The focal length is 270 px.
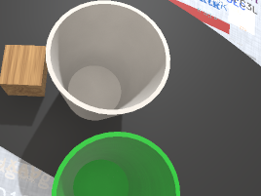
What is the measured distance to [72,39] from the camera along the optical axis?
0.202 m

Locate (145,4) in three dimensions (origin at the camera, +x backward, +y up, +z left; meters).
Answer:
(-0.302, 0.110, -0.019)

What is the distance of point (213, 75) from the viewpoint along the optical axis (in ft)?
0.984

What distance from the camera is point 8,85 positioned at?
211 millimetres

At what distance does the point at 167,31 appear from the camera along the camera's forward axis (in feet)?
0.981

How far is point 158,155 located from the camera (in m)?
0.173

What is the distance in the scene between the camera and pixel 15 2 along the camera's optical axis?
0.267 metres

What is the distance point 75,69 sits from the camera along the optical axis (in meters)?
0.252

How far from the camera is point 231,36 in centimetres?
32.3

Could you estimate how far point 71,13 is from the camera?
173 millimetres
